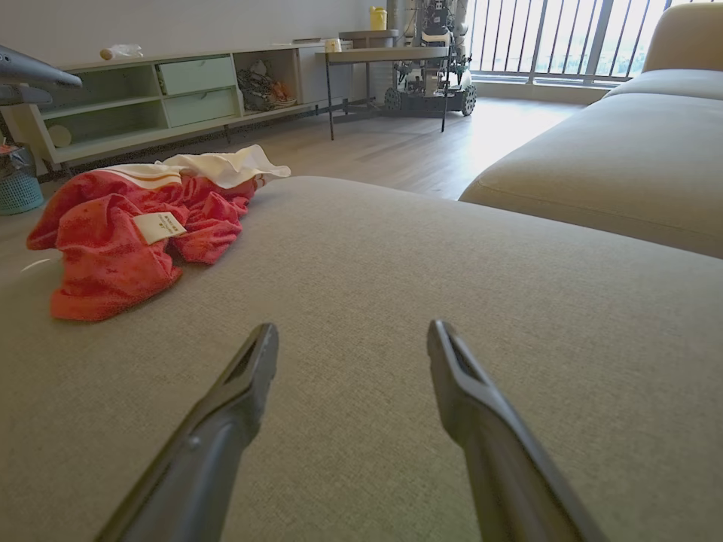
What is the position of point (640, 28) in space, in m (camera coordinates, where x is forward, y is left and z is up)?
(2.720, -2.050, 1.784)

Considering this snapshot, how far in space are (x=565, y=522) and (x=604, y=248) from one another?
305 mm

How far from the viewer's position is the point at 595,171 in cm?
56.9

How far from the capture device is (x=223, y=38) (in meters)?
2.18

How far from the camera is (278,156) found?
6.507 feet

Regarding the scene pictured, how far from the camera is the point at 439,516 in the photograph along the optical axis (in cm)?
14.0

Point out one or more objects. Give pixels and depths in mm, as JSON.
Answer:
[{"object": "garment", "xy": [113, 248], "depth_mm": 258}, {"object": "bin", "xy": [7, 181], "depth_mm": 1432}]

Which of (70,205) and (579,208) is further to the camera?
(579,208)

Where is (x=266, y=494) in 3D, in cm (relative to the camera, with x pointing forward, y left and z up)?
(15.1, 3.9, -9.2)

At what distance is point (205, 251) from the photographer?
0.968 feet

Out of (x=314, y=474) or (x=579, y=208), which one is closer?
(x=314, y=474)

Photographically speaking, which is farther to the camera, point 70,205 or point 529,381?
point 70,205

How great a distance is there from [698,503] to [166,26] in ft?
8.39

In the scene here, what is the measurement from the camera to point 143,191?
336mm

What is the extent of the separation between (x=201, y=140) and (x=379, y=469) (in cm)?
247.6

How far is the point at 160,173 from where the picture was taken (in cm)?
36.1

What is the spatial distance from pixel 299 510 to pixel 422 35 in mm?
2915

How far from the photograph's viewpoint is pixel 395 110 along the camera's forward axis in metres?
2.79
